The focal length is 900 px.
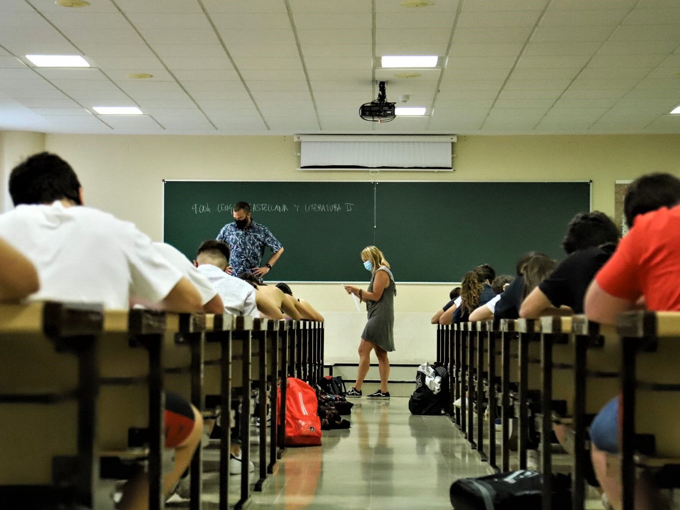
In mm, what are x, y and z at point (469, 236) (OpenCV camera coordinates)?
(1510, -210, 10554)

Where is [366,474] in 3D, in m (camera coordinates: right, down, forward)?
(0.12, 1.01, 4.13)

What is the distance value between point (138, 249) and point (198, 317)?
228 millimetres

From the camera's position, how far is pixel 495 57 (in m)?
7.20

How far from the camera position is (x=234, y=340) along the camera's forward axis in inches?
128

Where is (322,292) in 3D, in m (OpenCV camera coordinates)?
(-0.21, 0.45, 10.69)

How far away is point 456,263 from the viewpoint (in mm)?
10615

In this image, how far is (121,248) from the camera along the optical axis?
2.16 meters

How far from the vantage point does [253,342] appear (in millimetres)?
3766

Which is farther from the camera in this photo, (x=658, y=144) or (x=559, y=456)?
(x=658, y=144)

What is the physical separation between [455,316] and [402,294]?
2.86 meters

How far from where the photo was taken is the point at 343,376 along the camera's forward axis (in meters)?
10.7

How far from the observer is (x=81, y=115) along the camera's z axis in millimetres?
9537

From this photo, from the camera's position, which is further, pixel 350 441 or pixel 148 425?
pixel 350 441

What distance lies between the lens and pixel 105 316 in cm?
146

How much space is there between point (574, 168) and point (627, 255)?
879 centimetres

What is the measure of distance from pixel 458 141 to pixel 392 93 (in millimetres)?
2324

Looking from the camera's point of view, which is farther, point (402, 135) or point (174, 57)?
point (402, 135)

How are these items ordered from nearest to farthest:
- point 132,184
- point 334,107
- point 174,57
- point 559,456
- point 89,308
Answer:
point 89,308
point 559,456
point 174,57
point 334,107
point 132,184

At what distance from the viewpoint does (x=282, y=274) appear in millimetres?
10684

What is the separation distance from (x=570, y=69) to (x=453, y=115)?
1995 millimetres

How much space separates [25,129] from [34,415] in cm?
974

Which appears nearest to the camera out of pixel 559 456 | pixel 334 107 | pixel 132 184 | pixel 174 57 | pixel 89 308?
pixel 89 308
